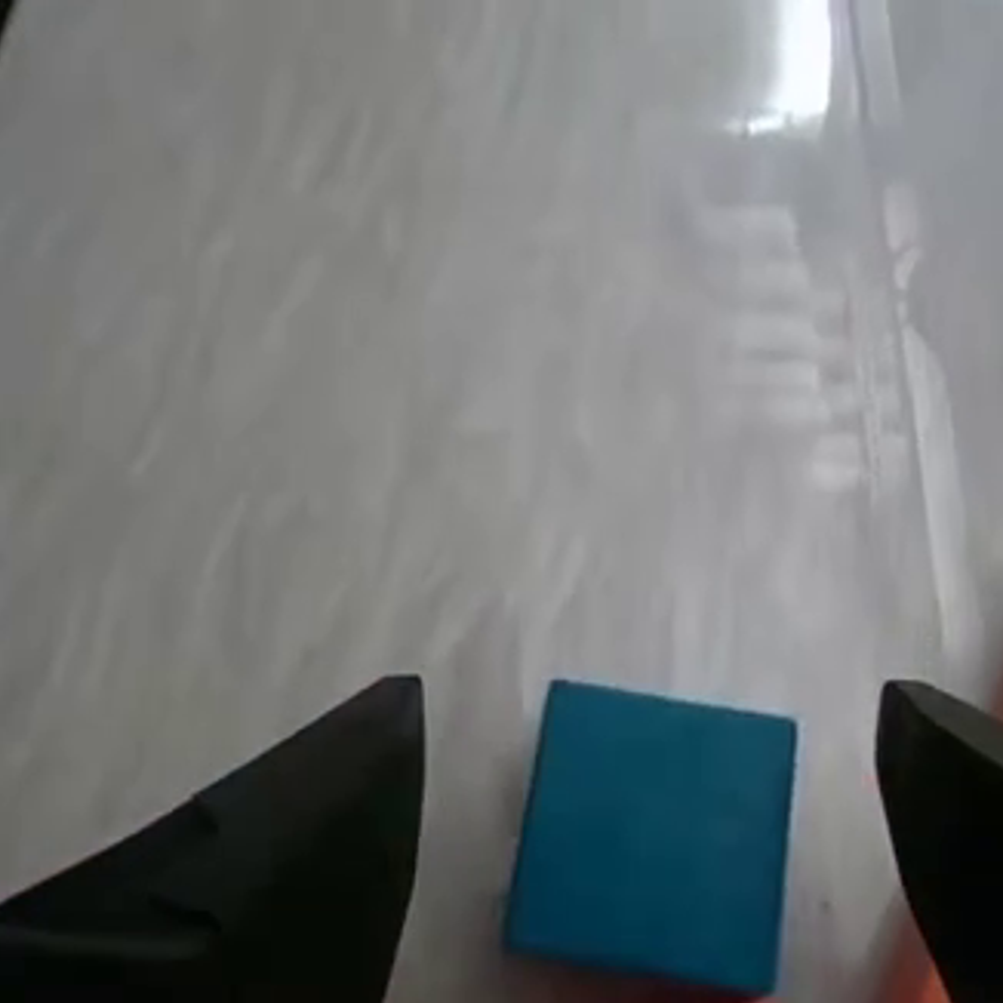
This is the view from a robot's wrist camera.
Prompt: Does the blue block at (659, 804) span more than 0.05 meters in width? Yes or no?
Response: No.

Prompt: If the camera stays put, does the blue block at (659, 804) need to go right or left to end up horizontally centred?
Response: left

